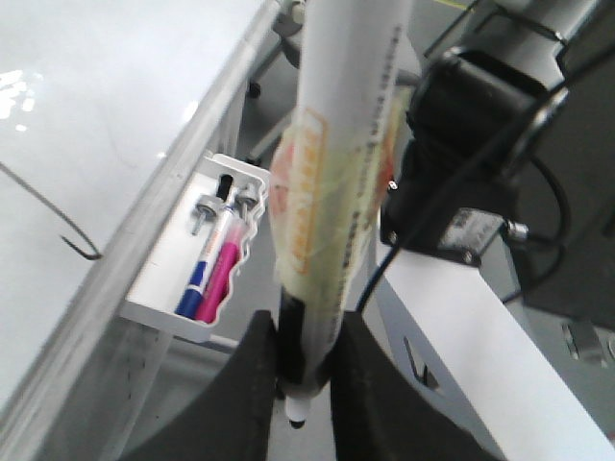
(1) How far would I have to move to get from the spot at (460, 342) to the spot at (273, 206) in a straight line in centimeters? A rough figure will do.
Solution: 37 centimetres or so.
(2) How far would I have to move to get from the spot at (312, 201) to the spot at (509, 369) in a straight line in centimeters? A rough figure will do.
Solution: 42 centimetres or so.
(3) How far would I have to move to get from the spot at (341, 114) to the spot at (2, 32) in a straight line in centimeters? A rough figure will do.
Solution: 21 centimetres or so.
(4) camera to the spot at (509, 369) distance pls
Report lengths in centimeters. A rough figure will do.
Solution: Close to 43 centimetres.
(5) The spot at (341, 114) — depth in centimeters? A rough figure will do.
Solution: It's about 7 centimetres away.
